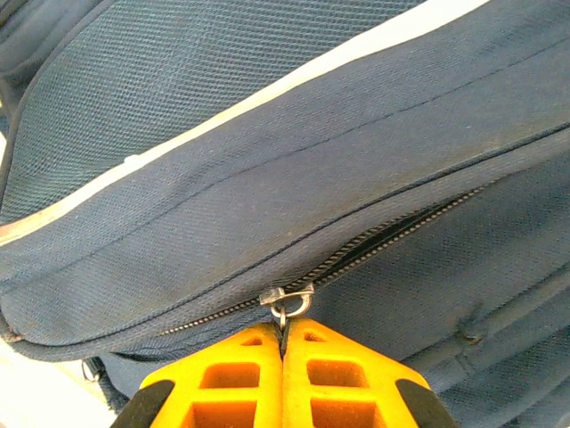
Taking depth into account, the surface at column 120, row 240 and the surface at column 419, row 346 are 9.9 centimeters apart.
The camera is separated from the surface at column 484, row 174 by 8.2 centimeters.
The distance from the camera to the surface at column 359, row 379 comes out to 6.9 centimeters.
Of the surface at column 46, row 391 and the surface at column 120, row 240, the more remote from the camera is the surface at column 46, row 391.
